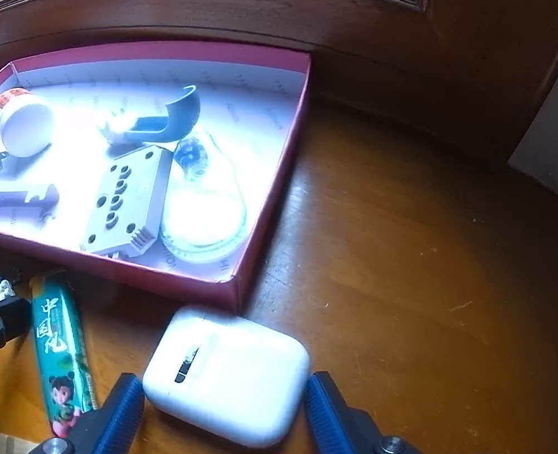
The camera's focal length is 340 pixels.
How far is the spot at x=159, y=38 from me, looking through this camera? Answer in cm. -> Approximately 22.2 centimeters.
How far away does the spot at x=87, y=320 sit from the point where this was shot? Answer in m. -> Somewhere near 0.127 meters.
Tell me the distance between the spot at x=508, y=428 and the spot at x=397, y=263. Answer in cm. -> 10.0 centimeters or so.
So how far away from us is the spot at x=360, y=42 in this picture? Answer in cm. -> 18.4 centimeters, roughly.
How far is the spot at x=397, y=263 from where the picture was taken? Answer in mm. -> The depth is 158 millimeters.
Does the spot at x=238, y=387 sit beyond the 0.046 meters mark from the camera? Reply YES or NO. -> YES
